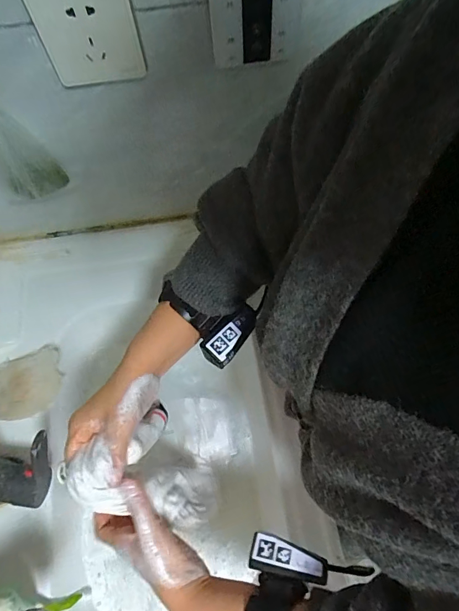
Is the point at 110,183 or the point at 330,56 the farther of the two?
the point at 110,183

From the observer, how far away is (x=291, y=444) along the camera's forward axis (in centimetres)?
50.2

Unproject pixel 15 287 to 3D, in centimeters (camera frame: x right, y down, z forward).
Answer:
(-33.1, -2.6, 60.9)

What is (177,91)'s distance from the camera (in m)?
0.447

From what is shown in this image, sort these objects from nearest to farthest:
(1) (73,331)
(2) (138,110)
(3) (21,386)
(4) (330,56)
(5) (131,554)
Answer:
(4) (330,56) → (5) (131,554) → (2) (138,110) → (3) (21,386) → (1) (73,331)

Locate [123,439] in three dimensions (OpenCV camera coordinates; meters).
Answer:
(-0.097, 0.124, 0.350)

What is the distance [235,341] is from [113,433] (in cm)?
14.9

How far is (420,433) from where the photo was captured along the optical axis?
0.202 metres

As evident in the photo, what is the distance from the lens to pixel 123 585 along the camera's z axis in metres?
0.511

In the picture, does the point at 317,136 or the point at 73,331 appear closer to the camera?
the point at 317,136

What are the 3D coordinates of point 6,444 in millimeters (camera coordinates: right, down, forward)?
(-300, 189, 518)

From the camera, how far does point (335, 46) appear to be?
10.09 inches

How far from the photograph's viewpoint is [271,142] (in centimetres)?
30.7

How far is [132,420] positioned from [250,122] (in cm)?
38.4

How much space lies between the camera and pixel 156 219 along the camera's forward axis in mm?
644

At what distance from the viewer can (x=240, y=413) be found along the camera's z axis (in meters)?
0.601

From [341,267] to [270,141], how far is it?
126mm

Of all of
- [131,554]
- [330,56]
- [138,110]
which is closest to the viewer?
[330,56]

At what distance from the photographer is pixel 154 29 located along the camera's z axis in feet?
1.255

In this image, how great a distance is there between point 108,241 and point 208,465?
391mm

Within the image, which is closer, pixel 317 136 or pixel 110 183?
pixel 317 136

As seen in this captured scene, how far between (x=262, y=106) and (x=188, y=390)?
41.6 centimetres

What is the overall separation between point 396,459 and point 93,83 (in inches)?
17.62
